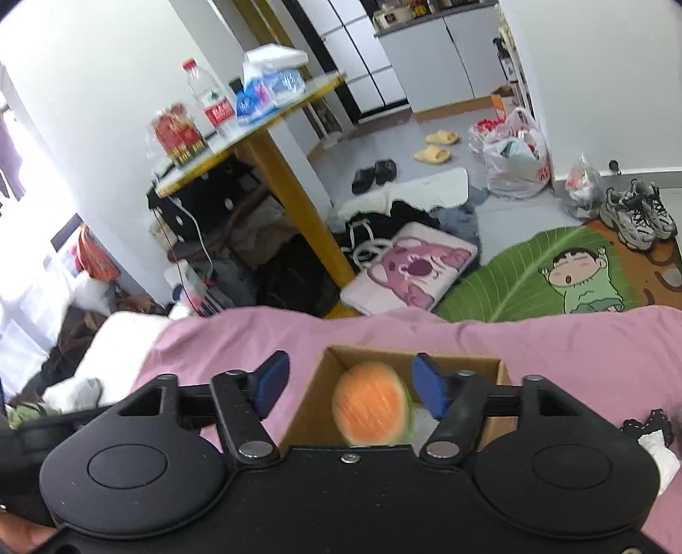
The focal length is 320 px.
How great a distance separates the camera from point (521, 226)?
0.99 meters

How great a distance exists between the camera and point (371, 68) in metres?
2.28

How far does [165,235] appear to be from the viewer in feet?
3.97

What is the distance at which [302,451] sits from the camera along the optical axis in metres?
0.06

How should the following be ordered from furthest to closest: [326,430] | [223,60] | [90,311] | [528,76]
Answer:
[90,311] > [223,60] > [528,76] > [326,430]

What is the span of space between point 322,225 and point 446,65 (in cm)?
165.9

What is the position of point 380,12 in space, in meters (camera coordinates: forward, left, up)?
(1.684, -0.221, 1.953)

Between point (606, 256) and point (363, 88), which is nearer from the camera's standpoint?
point (606, 256)

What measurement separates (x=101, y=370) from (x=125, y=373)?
0.20 m

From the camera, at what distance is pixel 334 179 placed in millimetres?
1995

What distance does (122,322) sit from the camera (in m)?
0.83

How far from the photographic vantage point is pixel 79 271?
1.70 m

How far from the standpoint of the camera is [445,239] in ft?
3.25

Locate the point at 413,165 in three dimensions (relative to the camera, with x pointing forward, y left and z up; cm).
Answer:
(163.1, -34.7, 63.4)

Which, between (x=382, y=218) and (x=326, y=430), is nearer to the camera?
(x=326, y=430)

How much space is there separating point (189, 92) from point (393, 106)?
1.94 meters

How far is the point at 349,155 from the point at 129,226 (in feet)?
5.24
